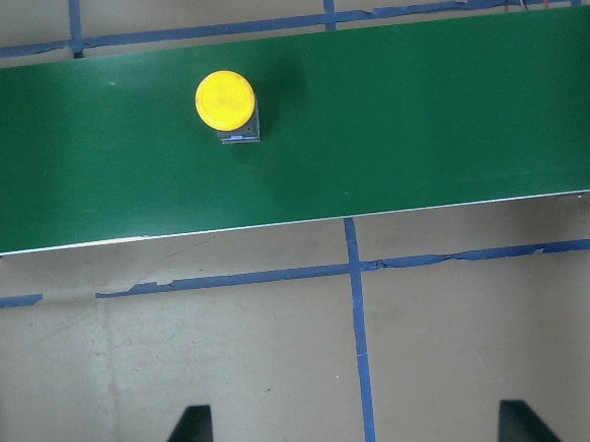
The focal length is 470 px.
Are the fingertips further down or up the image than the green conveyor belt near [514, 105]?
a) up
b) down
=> b
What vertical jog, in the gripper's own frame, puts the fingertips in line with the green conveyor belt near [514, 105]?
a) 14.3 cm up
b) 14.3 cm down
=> a
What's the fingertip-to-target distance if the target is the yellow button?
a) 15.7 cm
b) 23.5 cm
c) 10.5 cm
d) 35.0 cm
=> b
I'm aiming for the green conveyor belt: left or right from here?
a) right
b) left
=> a
